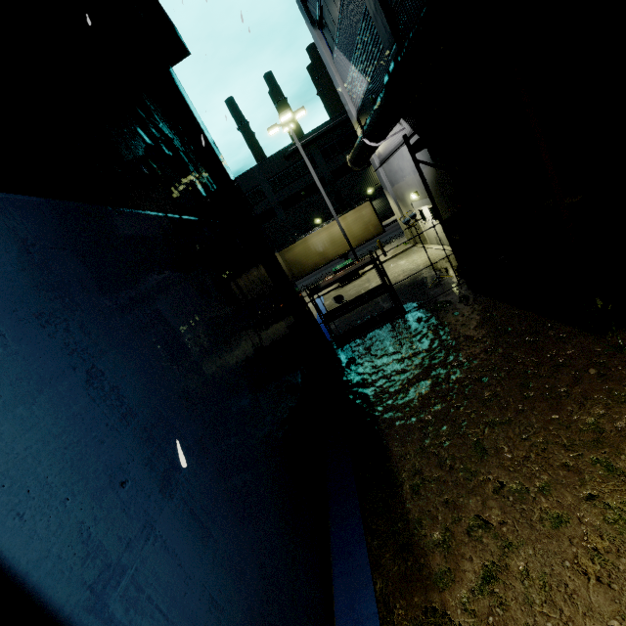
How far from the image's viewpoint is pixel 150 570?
1.85m

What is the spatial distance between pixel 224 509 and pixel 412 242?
18.9m

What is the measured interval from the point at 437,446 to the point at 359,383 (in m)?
3.05

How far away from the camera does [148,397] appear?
252cm

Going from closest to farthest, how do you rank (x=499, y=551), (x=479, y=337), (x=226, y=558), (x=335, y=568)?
(x=226, y=558) → (x=499, y=551) → (x=335, y=568) → (x=479, y=337)

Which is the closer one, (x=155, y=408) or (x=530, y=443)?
(x=155, y=408)

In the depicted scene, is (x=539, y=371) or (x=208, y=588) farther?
(x=539, y=371)

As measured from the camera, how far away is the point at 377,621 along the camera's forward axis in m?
3.23

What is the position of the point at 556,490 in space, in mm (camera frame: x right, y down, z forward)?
(2719, 1986, 3502)

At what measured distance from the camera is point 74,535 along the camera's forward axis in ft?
5.22

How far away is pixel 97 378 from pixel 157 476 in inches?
32.2

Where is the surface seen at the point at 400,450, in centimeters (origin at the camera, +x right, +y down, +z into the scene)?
(145, 228, 519)

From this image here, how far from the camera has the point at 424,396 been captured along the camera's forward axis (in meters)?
6.10

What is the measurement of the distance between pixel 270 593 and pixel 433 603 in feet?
5.68

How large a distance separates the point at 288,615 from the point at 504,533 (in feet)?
7.84

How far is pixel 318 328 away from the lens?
1020 cm

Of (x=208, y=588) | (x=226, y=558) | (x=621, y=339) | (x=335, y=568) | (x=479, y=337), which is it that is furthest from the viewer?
(x=479, y=337)

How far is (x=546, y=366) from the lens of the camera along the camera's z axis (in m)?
5.20

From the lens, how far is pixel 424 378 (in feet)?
21.8

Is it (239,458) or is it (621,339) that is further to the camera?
(621,339)

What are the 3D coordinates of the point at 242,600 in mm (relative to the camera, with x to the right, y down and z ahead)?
(-539, 2180, 2377)

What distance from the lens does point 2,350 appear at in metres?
1.71

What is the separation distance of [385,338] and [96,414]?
8167 millimetres
